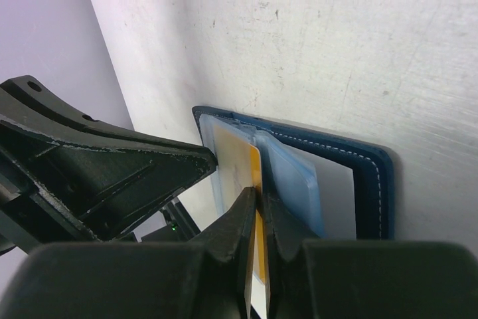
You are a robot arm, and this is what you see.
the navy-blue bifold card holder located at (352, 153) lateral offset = Right by 3.2 centimetres.
